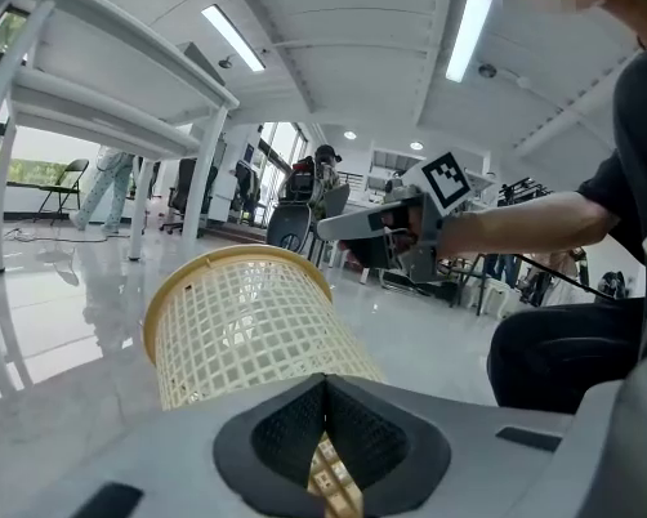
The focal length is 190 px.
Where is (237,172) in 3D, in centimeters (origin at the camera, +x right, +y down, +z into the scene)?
(-202.6, -210.6, 429.6)

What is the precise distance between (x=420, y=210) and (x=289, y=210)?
4.103ft

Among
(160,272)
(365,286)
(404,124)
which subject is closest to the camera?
(160,272)

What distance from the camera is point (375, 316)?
979 millimetres

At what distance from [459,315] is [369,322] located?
130.1 centimetres

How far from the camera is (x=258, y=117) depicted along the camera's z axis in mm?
3738

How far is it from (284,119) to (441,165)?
178.14 inches

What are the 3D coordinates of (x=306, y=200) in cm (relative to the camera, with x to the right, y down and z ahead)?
(-12.6, -43.1, 140.7)

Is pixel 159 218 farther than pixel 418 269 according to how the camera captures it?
Yes

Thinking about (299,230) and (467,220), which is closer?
(467,220)

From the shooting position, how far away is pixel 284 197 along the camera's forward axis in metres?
1.447

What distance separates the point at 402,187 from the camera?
0.733ft

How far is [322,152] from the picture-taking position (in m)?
1.437

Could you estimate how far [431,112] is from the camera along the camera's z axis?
2.675m

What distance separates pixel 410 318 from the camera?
3.562 ft

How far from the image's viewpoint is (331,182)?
5.004ft

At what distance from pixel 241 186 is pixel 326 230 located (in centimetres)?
498.0

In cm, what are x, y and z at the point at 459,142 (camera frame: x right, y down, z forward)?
(239.0, -213.0, 282.5)

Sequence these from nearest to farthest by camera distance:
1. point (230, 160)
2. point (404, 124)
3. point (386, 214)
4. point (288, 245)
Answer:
point (386, 214) < point (288, 245) < point (404, 124) < point (230, 160)

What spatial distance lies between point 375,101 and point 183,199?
339.4 cm

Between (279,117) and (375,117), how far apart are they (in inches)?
77.10

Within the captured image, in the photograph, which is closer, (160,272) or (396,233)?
(396,233)

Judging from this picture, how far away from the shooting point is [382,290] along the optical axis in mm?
1858
